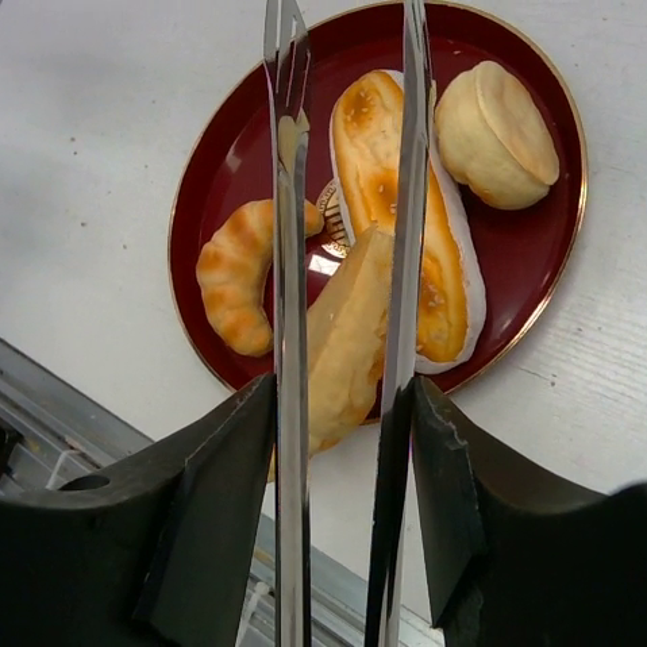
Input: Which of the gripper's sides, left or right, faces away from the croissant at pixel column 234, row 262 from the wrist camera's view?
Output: right
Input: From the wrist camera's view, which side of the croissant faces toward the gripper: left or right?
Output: right
